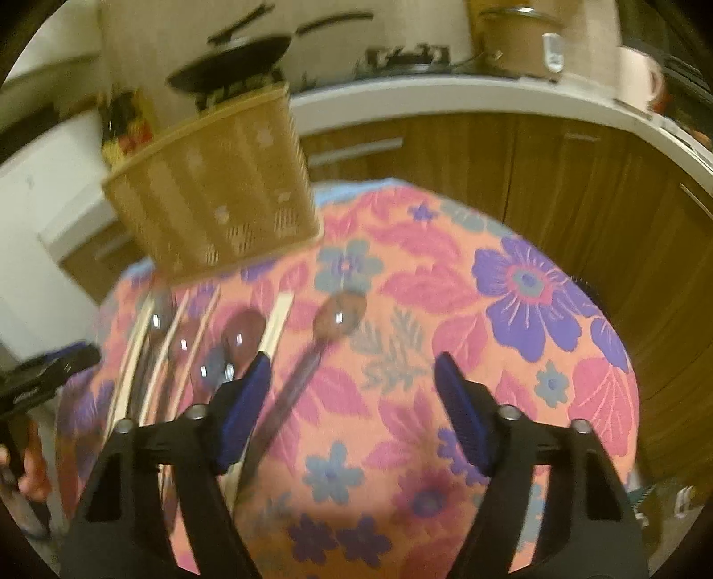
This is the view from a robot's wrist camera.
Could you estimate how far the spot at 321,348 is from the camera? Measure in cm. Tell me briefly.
The depth of the spot at 321,348 is 18.5 cm.
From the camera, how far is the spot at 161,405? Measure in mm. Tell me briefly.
The z-distance from the camera to the spot at 161,405 is 165 mm.
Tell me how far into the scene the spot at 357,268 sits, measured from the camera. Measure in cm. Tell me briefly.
Along the camera's viewing axis, the spot at 357,268 is 22.9 cm out.
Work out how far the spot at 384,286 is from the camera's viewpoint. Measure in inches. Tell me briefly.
Looking through the camera, the spot at 384,286 is about 8.3 in away.
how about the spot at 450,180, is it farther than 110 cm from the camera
no
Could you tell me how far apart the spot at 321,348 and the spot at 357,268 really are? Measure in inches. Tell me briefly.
The distance separating the spot at 321,348 and the spot at 357,268 is roughly 3.0 in.
